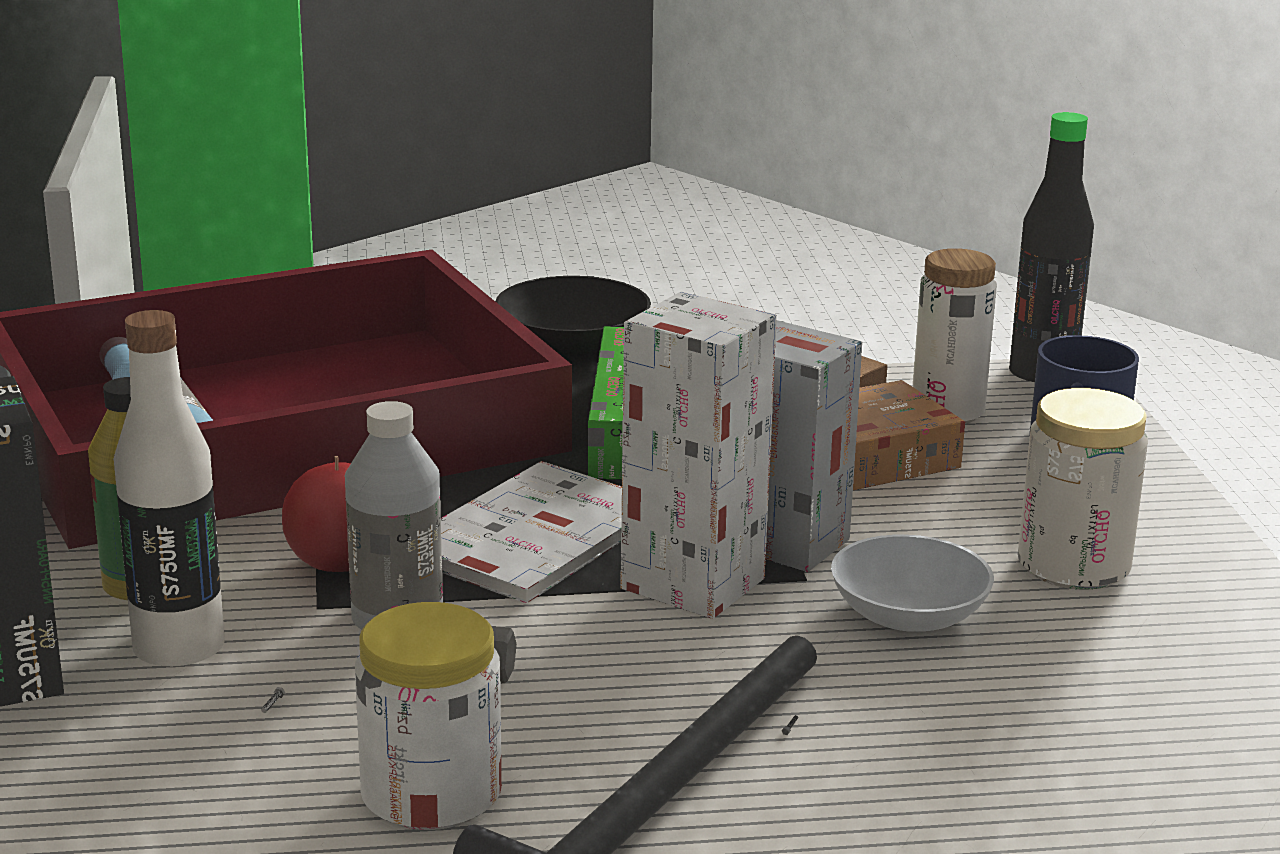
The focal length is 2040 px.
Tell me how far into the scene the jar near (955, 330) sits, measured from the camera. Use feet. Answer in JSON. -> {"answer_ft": 5.4}
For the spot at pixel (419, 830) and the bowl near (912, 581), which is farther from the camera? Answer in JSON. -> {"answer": "bowl near (912, 581)"}
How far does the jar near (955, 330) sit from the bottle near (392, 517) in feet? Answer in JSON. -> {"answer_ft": 1.8}
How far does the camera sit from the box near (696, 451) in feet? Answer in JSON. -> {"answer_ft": 4.4}
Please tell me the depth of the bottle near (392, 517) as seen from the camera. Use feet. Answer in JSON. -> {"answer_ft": 4.4}
